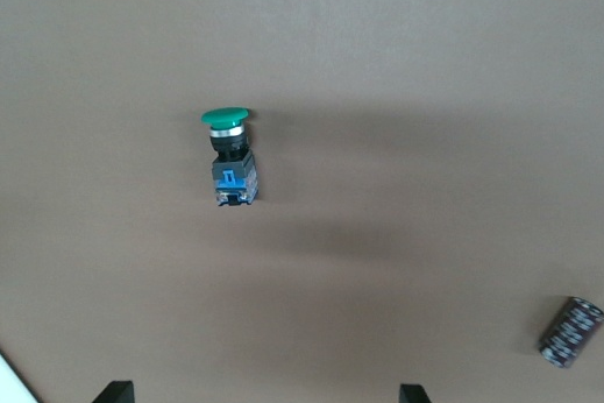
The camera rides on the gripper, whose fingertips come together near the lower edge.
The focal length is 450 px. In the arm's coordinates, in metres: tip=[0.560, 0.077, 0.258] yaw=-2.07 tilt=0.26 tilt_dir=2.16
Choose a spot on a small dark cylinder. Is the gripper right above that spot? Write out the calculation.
Small dark cylinder: pixel (569, 331)
Where the gripper would land: (320, 199)
Offset right in the picture ≈ 0.228 m
Offset up in the picture ≈ -0.114 m
Picture right, in the arm's axes = (cos(yaw), sin(yaw)) = (cos(-2.07), sin(-2.07)) = (-0.479, -0.878)
Picture up, in the arm's axes = (-sin(yaw), cos(yaw)) = (0.878, -0.479)
Move = offset right * picture right + offset up * picture up = 0.228 * (-0.479, -0.878) + (-0.114) * (0.878, -0.479) = (-0.209, -0.146) m
Goal = tip + move = (0.560, 0.077) + (-0.209, -0.146) = (0.351, -0.069) m
Length of the move = sqrt((-0.209)^2 + (-0.146)^2) = 0.255 m
Lined up (within 0.02 m)? 0.255 >= 0.02, so no
